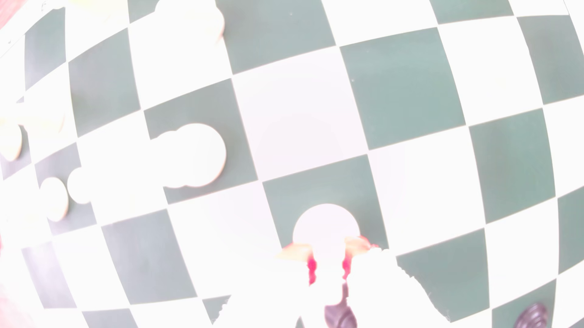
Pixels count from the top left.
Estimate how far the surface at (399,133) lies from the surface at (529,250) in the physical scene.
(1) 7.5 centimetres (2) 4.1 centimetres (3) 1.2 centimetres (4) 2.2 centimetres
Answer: (1) 7.5 centimetres
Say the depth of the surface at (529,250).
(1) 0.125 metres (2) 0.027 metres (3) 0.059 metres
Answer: (1) 0.125 metres
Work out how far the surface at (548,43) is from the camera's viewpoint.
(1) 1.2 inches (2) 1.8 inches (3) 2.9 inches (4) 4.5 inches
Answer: (4) 4.5 inches
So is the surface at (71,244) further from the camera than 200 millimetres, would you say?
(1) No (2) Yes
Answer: (1) No
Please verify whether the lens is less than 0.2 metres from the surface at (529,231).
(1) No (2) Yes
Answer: (2) Yes
